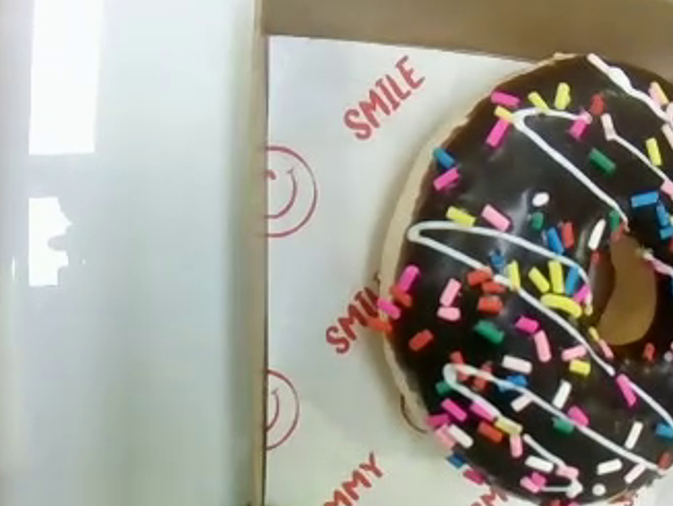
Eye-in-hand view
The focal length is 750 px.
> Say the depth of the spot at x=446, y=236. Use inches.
5.2 in
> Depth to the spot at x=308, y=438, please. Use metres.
0.152 m
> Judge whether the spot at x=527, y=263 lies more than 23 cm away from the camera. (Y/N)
N
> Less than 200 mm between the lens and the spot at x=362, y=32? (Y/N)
Y
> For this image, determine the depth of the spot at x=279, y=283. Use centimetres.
14.9 cm
